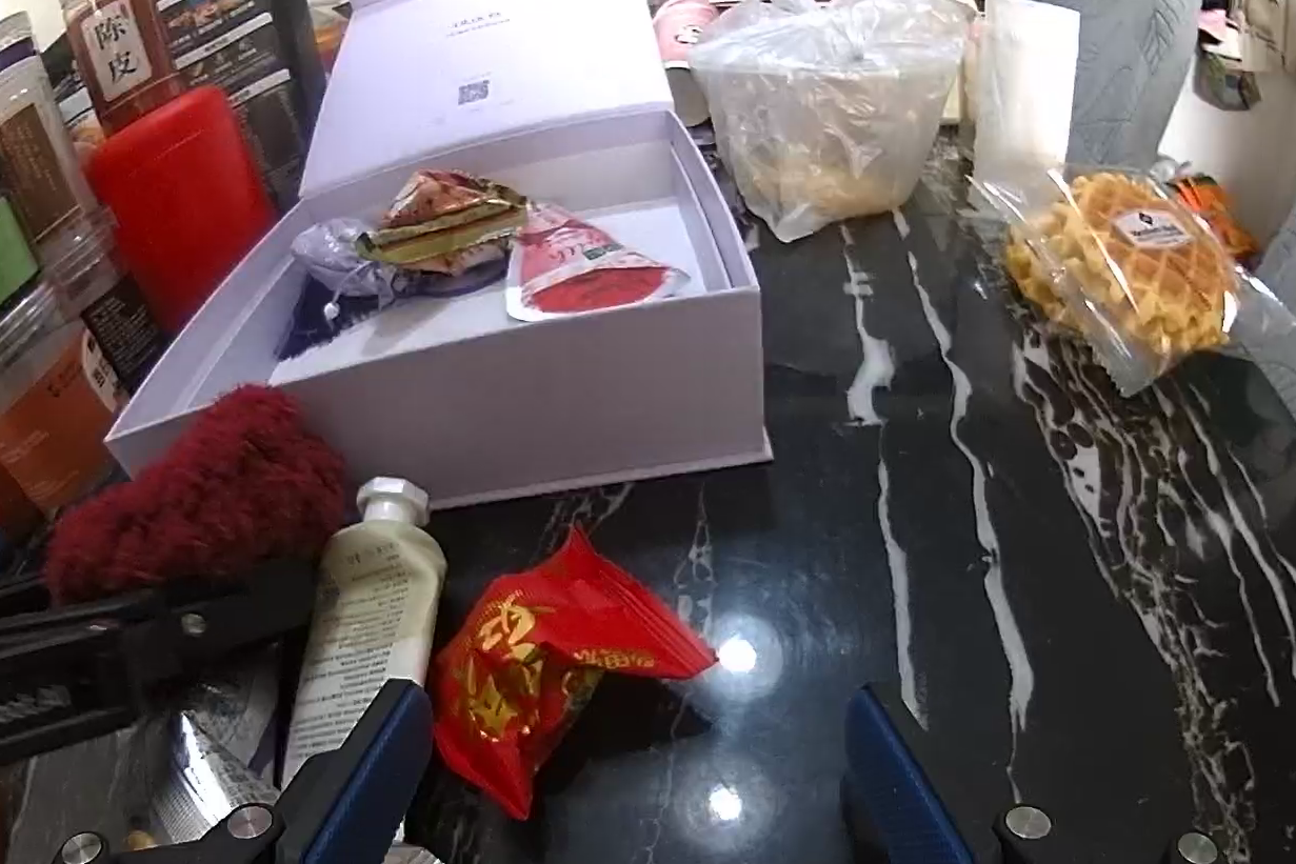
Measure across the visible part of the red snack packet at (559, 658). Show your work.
True size ≈ 5.7 cm
Edges: (440, 756), (646, 588)
Size in the image = √((646 − 440)² + (756 − 588)²) = 266 px
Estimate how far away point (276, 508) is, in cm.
14.1
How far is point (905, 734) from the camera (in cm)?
9.4
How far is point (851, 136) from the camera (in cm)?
25.3
